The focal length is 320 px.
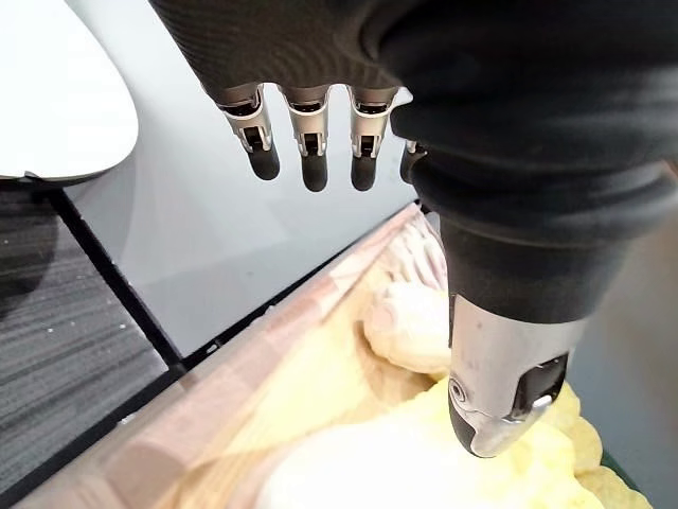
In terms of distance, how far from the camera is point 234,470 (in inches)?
6.82

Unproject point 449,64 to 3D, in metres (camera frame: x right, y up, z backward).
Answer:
(0.017, 0.033, -0.054)

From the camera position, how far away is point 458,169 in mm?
65

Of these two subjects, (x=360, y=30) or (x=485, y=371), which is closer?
(x=360, y=30)

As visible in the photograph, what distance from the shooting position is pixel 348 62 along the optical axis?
7.7cm

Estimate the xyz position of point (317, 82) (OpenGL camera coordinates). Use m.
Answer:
(-0.008, 0.049, -0.087)

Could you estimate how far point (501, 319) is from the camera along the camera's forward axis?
0.279 feet

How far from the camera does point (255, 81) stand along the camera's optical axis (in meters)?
0.090

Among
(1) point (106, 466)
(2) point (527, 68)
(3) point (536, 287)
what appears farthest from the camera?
(1) point (106, 466)

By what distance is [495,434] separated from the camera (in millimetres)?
114

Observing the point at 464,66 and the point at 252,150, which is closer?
the point at 464,66

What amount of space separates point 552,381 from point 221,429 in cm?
16.7

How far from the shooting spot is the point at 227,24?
0.222 feet

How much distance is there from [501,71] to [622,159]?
0.080 ft

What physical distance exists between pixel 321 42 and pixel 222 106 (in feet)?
0.189

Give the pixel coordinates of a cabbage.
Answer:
(402,467)

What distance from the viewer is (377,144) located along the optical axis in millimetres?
165

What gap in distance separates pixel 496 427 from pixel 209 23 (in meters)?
0.141
